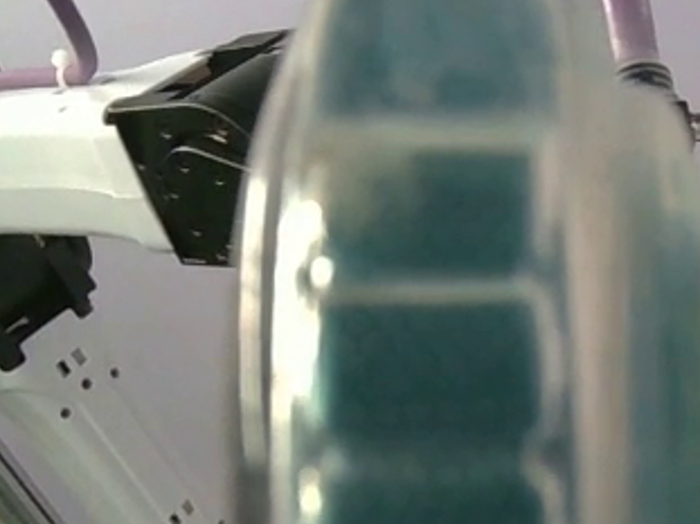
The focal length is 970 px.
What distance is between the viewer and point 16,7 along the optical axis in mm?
775

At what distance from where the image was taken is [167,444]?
1.808ft

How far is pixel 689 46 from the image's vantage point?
2.545ft

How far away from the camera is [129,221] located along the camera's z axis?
358 millimetres

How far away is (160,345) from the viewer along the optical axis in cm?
87.4

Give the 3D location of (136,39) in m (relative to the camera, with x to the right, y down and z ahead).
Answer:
(-0.159, -0.168, 0.781)

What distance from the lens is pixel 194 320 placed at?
2.837 ft

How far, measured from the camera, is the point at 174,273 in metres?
0.85

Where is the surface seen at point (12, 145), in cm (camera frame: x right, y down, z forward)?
(-12.4, -4.3, 38.5)

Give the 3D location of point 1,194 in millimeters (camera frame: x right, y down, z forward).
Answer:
(-137, -26, 409)

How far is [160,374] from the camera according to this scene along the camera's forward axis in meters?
0.88

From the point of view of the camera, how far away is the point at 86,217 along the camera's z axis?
1.235 feet
